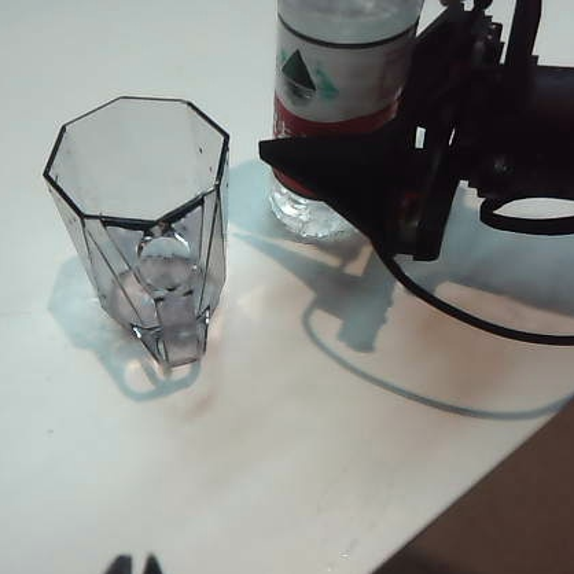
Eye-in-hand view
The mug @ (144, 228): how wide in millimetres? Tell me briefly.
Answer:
The mug @ (144, 228): about 69 millimeters.
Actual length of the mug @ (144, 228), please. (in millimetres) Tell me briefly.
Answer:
115 millimeters.
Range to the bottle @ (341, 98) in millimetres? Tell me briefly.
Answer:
Maybe 283 millimeters.
